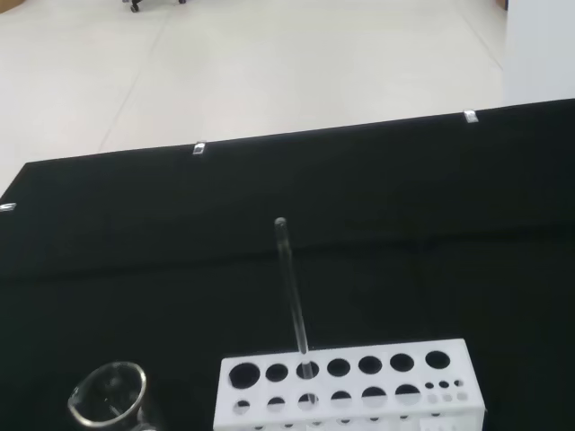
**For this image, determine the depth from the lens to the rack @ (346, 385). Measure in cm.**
48.5

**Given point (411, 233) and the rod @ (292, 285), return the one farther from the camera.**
point (411, 233)

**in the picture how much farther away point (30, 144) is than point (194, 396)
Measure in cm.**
201.7

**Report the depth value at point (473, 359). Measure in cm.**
59.4

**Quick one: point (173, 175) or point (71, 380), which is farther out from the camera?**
point (173, 175)

